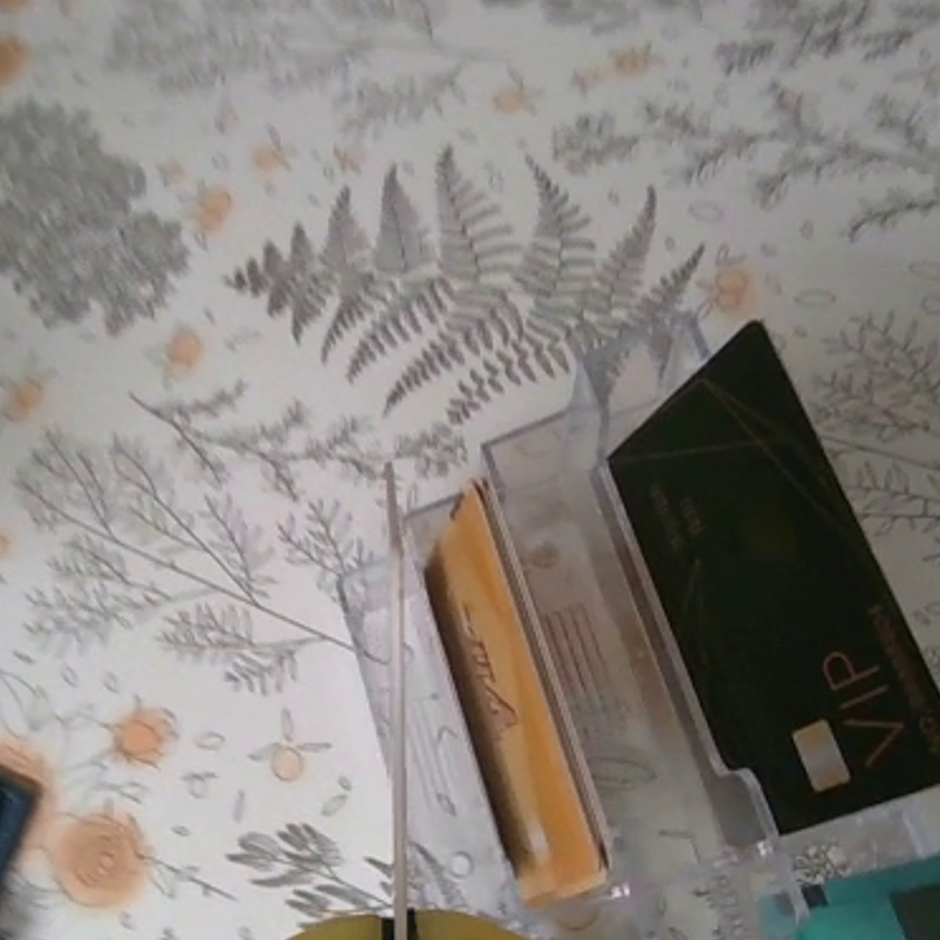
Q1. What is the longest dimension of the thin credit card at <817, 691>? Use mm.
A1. 82 mm

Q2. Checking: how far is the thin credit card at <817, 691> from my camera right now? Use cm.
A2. 16.6 cm

